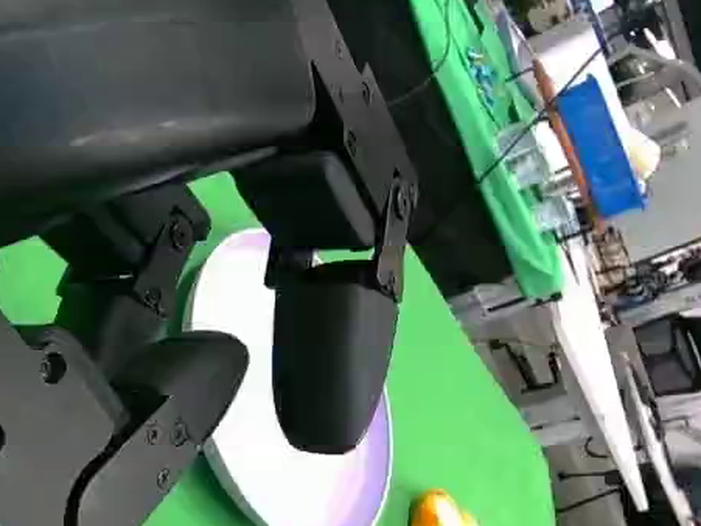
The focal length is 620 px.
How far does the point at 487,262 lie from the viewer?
3.445 ft

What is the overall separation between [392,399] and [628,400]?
1968 millimetres

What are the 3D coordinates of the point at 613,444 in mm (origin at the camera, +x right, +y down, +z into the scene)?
(535, 371, 1244)

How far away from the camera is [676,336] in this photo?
2.999 m

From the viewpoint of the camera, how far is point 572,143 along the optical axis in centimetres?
104.4

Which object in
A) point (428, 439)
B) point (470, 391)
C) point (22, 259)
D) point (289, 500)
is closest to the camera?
point (22, 259)

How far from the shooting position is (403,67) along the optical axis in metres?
0.908

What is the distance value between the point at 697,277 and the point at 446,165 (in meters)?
3.846

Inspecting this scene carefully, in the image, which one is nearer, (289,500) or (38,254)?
(38,254)

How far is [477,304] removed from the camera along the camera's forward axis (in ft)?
3.600

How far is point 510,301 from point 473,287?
0.229ft

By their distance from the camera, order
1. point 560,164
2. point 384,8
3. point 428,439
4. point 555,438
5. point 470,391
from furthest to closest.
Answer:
point 555,438 > point 560,164 > point 384,8 > point 470,391 > point 428,439

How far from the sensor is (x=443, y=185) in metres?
0.992

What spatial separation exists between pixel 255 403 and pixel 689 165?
138.5 cm

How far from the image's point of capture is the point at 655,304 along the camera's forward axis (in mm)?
4222

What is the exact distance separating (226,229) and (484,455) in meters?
0.422

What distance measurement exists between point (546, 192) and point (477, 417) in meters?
0.509

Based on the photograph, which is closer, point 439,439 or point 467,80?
point 439,439

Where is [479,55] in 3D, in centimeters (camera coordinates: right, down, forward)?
(21.6, -34.9, 105.6)

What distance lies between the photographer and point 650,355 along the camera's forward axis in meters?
3.054

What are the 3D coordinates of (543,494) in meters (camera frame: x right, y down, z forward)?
(0.257, 0.310, 0.808)

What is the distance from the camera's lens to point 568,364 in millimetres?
1182

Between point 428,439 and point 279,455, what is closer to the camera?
point 279,455
